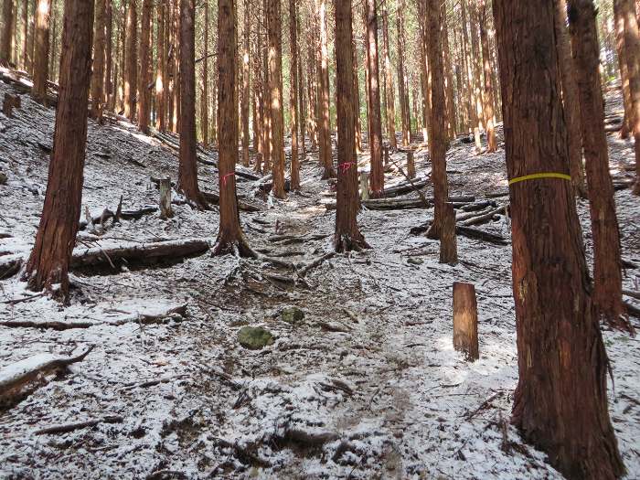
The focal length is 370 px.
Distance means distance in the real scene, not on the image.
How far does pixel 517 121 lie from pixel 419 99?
46.0m

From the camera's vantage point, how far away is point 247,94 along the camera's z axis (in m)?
20.3

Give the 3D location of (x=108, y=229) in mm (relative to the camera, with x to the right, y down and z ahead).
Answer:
(-3982, -206, 6977)

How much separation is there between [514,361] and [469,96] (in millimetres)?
30249

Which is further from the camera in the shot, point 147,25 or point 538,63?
point 147,25

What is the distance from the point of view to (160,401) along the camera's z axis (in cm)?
281

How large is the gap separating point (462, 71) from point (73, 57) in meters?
31.1

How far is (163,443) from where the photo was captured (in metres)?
2.44

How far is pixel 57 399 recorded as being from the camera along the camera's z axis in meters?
2.65

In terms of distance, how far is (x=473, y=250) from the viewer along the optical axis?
7.77 meters

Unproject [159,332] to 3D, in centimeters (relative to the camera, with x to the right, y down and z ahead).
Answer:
(-169, 97, 390)

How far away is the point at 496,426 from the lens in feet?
8.33

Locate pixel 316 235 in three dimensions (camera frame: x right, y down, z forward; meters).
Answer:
(-0.08, -0.11, 8.91)

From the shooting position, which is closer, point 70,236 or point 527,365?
point 527,365

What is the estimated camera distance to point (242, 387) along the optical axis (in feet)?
10.7

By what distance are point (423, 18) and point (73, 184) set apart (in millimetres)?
17586

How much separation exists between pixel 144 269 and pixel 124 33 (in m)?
20.7

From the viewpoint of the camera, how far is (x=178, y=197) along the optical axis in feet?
31.4

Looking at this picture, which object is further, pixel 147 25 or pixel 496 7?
pixel 147 25

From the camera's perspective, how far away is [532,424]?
237 centimetres

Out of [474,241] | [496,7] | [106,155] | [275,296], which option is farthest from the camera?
[106,155]

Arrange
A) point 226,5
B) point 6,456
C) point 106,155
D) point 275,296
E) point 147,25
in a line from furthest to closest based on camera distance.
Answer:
1. point 147,25
2. point 106,155
3. point 226,5
4. point 275,296
5. point 6,456

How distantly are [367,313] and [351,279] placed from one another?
4.04 ft
